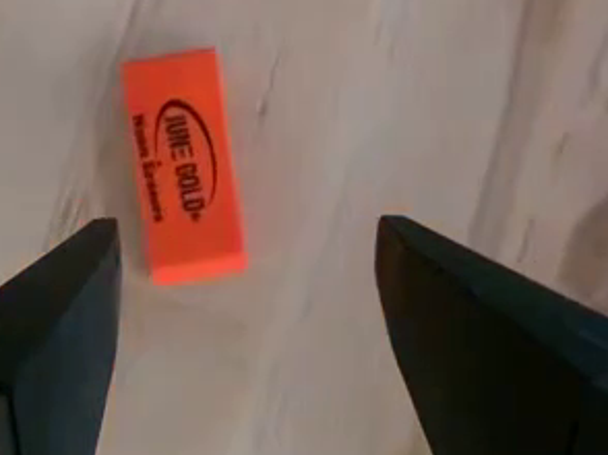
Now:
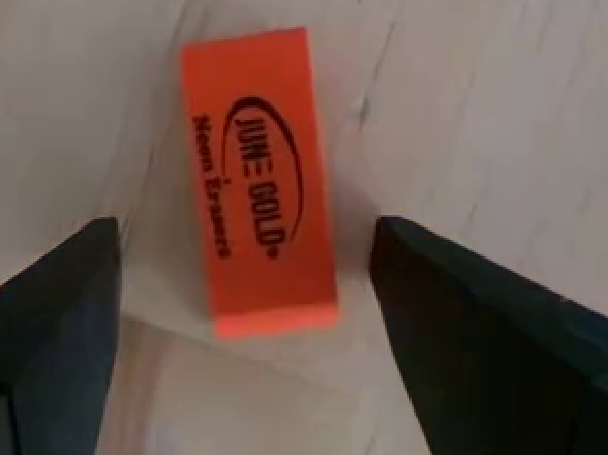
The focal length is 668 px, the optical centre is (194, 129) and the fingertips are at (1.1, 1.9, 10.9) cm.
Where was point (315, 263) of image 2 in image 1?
[227, 224]
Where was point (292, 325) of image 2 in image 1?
[211, 274]
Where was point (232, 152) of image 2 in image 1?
[162, 141]
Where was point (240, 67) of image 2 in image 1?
[167, 77]
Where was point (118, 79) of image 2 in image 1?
[74, 90]
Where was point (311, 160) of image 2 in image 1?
[222, 146]
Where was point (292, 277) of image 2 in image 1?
[210, 236]
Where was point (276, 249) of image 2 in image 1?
[197, 214]
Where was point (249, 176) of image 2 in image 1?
[175, 159]
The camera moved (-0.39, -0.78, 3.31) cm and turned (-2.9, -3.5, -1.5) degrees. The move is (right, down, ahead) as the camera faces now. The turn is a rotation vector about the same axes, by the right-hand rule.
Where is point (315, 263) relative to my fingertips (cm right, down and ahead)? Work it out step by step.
In image 1: (227, 224)
Lens distortion: small
Corrected for the turn = (227, 224) rotated by (2.9, 3.5, 1.5) degrees = (266, 191)
Parallax in y = 191 − 263 = -72 px
Pixels from centre = 191 − 129 = 62 px
Depth = (focal length × move down − pixels from centre × move ahead) ÷ parallax = (668 × (-0.78) − 62 × 3.31) ÷ (-72) = (-521.04 − 205.22) ÷ (-72) = -726.26 ÷ (-72) = 10.1 cm
Right of the camera = (x − centre x) × depth ÷ focal length = (315 − 194) × 10.1 ÷ 668 = 1.8 cm
Down from the camera = (y − centre y) × depth ÷ focal length = (263 − 129) × 10.1 ÷ 668 = 2.0 cm
From the fingertips = (right, down, depth) − fingertips = (1.8, 2.0, 10.1) − (1.1, 1.9, 10.9) = (0.7, 0.1, -0.8) cm
Between the fingers? yes
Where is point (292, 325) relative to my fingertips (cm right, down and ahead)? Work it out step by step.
In image 1: (211, 274)
Lens distortion: small
Corrected for the turn = (211, 274) rotated by (2.9, 3.5, 1.5) degrees = (248, 240)
Parallax in y = 240 − 325 = -85 px
Pixels from centre = 240 − 129 = 111 px
Depth = (focal length × move down − pixels from centre × move ahead) ÷ parallax = (668 × (-0.78) − 111 × 3.31) ÷ (-85) = (-521.04 − 367.41) ÷ (-85) = -888.45 ÷ (-85) = 10.5 cm
Right of the camera = (x − centre x) × depth ÷ focal length = (292 − 194) × 10.5 ÷ 668 = 1.5 cm
Down from the camera = (y − centre y) × depth ÷ focal length = (325 − 129) × 10.5 ÷ 668 = 3.1 cm
From the fingertips = (right, down, depth) − fingertips = (1.5, 3.1, 10.5) − (1.1, 1.9, 10.9) = (0.4, 1.2, -0.4) cm
Between the fingers? yes
